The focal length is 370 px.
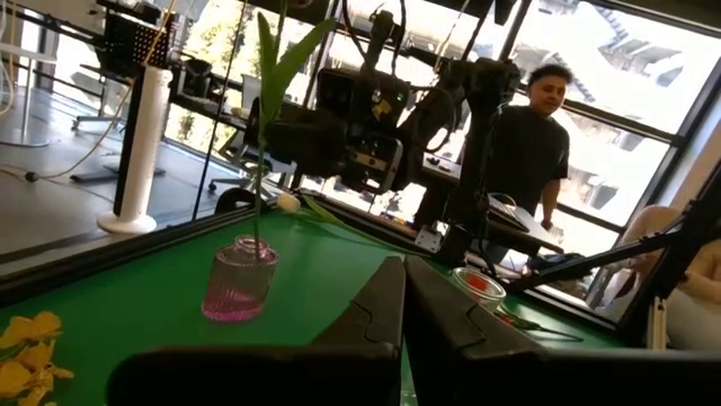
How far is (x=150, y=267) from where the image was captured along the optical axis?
0.417 meters

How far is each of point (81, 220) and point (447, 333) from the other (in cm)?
251.8

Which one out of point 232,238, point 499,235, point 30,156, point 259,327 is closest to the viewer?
point 259,327

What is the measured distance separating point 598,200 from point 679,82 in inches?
42.07

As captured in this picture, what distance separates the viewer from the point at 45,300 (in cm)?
31.5

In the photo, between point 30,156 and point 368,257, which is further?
point 30,156

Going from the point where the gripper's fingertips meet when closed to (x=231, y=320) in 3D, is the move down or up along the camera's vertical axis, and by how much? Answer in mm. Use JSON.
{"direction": "down", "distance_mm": 100}

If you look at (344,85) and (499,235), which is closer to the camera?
(344,85)

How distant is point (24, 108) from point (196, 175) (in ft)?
5.254

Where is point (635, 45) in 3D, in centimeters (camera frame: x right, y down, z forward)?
(217.8, -129.0, 289.0)

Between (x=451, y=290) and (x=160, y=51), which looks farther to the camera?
(x=160, y=51)

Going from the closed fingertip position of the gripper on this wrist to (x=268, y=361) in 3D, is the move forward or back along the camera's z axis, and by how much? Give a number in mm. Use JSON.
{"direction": "back", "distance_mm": 73}

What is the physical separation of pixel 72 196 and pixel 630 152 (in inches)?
161.83

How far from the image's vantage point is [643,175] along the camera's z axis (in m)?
3.015

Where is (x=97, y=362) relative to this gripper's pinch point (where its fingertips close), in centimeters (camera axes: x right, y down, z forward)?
(-21.5, 10.0, 16.7)

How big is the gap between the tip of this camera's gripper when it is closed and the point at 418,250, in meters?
0.683

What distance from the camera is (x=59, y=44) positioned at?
3460 mm

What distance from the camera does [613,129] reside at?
3025 mm

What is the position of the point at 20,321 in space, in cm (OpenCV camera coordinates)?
(-24.6, 8.2, 25.9)

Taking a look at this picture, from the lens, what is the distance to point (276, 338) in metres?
0.380

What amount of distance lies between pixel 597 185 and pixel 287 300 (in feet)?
11.178

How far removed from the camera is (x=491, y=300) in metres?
0.294

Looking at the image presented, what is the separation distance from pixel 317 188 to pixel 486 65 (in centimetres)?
49.7

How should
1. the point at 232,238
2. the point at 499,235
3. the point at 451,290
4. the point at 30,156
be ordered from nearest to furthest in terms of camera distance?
the point at 451,290 → the point at 232,238 → the point at 499,235 → the point at 30,156

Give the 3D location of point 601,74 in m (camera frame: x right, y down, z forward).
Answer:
(1.957, -1.088, 2.982)

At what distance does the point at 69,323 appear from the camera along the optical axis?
302mm

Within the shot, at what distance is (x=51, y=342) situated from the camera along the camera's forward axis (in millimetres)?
258
